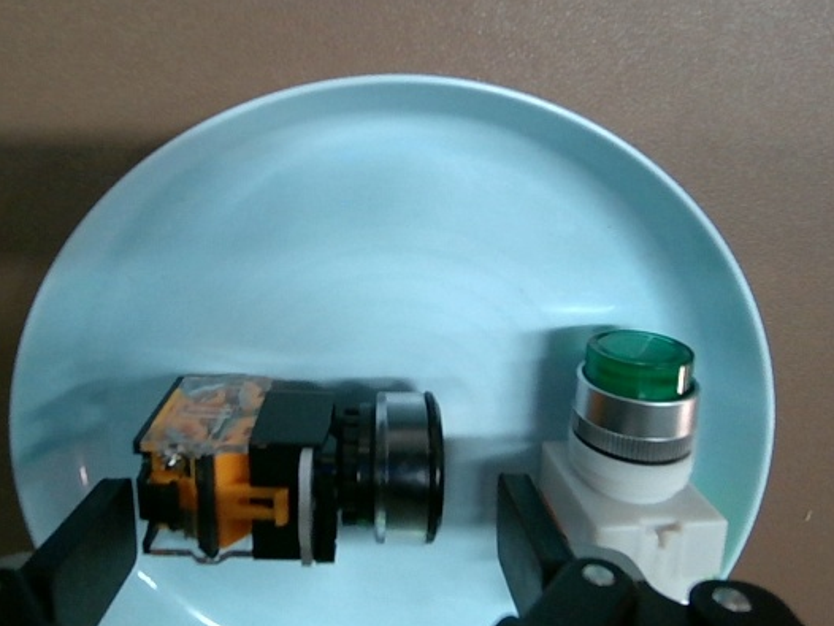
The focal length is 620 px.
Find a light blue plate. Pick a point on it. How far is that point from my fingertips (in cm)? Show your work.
Where the fingertips would meet: pixel (320, 489), depth ≈ 16.4 cm
Light blue plate: pixel (433, 233), depth ≈ 15.0 cm
Forward = object depth - fingertip depth = 15.0 - 16.4 = -1.4 cm
Right of the fingertips ≈ 2.9 cm
Down from the fingertips ≈ -6.8 cm
Straight-line distance = √(forward² + right² + down²) = √((-1.4)² + 2.9² + (-6.8)²) = 7.5 cm
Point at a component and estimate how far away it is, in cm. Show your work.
Position in the image: (256, 463)
Edge pixels: (141, 467), (442, 472)
Apparent size = √((442 - 141)² + (472 - 467)²) = 301 px
True size ≈ 6.6 cm
Distance from the camera = focal length × true size / apparent size = 620 × 6.6 / 301 = 13.6 cm
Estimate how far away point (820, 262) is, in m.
0.157
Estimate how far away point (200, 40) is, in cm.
14.2
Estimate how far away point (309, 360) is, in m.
0.158
